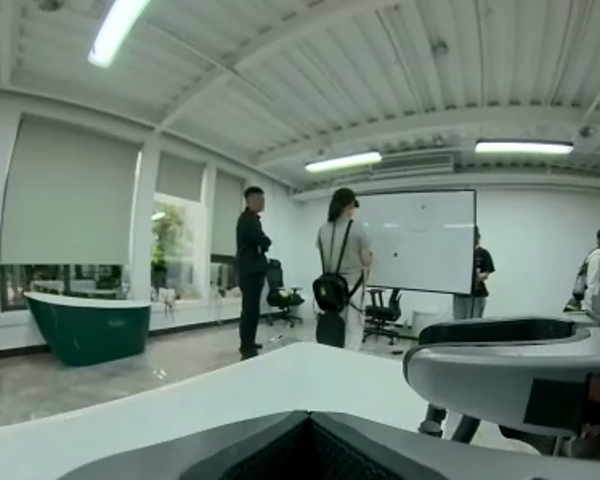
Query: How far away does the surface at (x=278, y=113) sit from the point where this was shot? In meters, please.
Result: Close to 2.95 m.
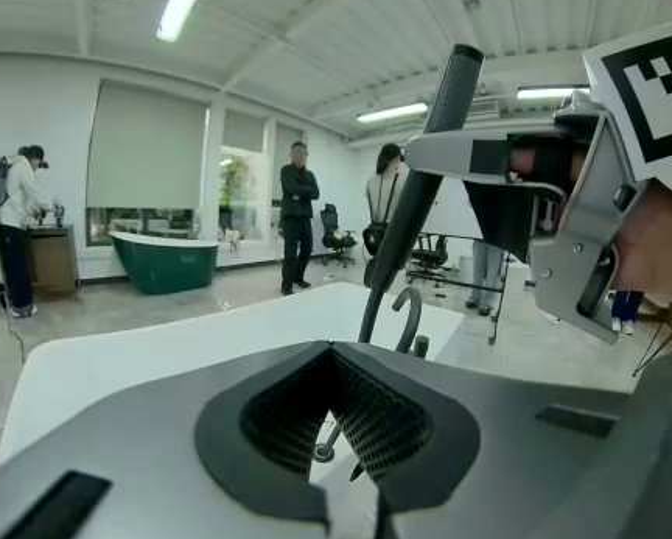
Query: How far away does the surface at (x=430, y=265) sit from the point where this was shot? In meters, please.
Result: Close to 3.34 m.
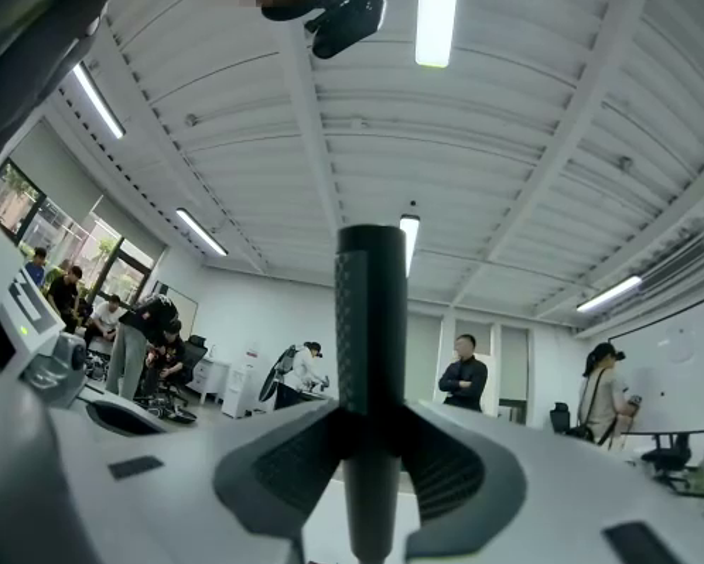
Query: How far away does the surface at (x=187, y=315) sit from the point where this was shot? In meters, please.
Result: Close to 3.96 m.
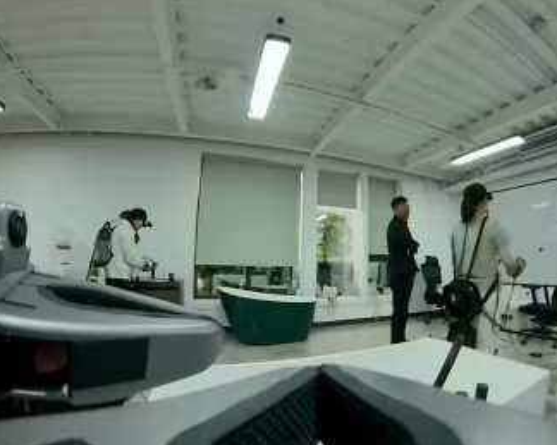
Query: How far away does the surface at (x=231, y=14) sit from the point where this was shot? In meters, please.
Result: Close to 1.73 m.
